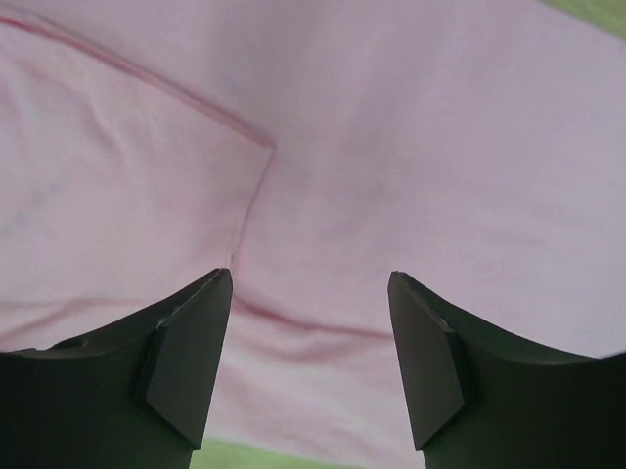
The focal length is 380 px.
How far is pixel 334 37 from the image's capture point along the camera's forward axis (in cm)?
20.3

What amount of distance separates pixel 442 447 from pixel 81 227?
0.217 metres

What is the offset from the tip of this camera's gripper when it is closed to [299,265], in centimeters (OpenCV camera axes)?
(-0.7, 0.2, 9.4)

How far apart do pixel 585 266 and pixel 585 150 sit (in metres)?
0.083

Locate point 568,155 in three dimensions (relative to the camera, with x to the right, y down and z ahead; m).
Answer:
(0.161, -0.050, 0.241)

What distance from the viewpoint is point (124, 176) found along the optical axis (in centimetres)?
21.3

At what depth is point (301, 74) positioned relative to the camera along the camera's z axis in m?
0.207

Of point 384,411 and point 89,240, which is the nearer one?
point 89,240

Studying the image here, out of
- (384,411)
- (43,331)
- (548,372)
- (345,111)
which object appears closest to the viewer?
(548,372)

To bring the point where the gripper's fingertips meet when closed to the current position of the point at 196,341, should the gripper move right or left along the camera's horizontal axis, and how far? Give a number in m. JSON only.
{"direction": "left", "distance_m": 0.030}

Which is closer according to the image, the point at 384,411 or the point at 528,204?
the point at 528,204

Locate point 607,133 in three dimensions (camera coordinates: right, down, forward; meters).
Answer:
(0.185, -0.064, 0.239)

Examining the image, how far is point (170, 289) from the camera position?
0.782 ft

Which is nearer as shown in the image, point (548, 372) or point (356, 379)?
point (548, 372)

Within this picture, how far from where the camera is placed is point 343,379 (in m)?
0.277

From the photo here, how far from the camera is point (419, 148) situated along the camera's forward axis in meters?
0.228

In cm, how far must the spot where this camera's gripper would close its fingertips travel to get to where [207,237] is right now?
10.3

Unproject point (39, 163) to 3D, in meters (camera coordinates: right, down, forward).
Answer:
(-0.150, -0.038, 0.207)

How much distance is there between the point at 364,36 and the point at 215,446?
11.58 inches

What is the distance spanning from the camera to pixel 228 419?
27.7 centimetres

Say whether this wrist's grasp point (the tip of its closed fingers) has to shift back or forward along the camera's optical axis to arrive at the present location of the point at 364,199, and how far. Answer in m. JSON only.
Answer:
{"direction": "forward", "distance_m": 0.085}

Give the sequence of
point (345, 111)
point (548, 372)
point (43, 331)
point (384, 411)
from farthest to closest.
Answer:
point (384, 411) > point (43, 331) > point (345, 111) > point (548, 372)

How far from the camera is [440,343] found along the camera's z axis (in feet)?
0.289

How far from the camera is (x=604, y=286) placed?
0.909ft

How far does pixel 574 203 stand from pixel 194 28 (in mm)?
256

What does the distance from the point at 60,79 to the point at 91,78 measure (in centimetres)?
1.5

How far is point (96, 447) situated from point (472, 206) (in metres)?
0.233
